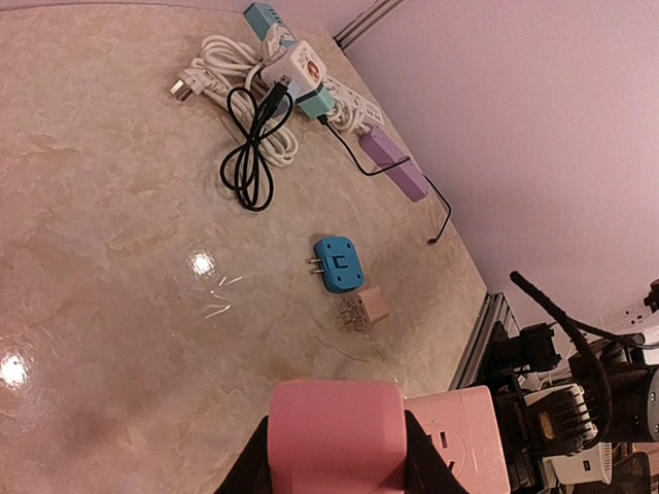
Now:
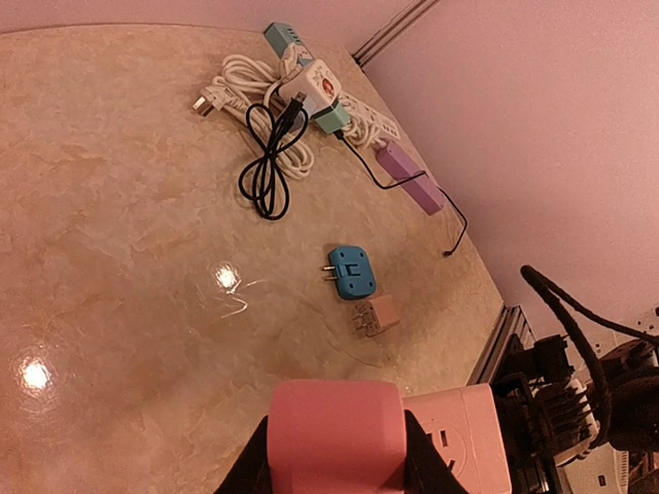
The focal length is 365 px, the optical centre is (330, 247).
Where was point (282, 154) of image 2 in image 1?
[265, 141]
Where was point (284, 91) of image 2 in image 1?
[267, 73]
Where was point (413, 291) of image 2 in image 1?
[400, 282]
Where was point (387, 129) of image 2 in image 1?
[371, 113]
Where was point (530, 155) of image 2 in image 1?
[515, 142]
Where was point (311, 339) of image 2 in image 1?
[299, 336]
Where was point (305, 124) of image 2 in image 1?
[289, 108]
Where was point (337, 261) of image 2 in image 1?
[323, 253]
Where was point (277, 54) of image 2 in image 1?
[258, 35]
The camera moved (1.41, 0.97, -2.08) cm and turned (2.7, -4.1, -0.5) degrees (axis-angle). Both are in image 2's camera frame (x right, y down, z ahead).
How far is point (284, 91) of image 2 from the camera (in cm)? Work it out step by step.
Same point in image 1: (267, 73)
Lens distortion: too large to triangulate
Depth by eye: about 45.5 cm
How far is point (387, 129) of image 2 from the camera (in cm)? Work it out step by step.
Same point in image 1: (371, 113)
Lens distortion: too large to triangulate
Depth by eye: about 64.9 cm
